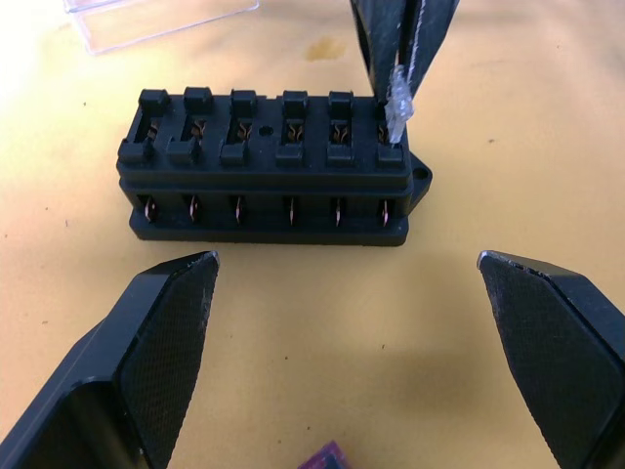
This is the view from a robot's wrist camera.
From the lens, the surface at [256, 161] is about 0.115 meters away.
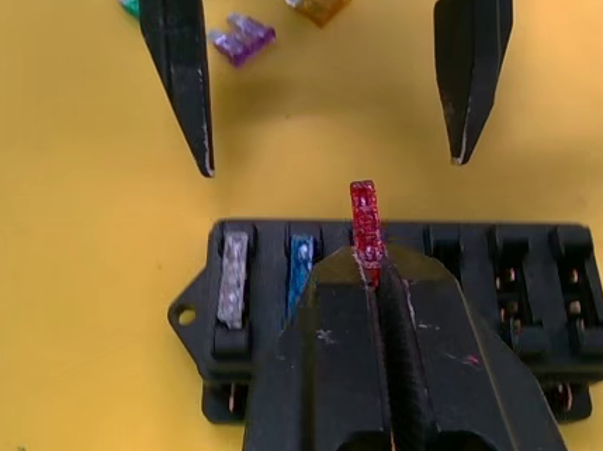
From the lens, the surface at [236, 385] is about 0.124 meters away.
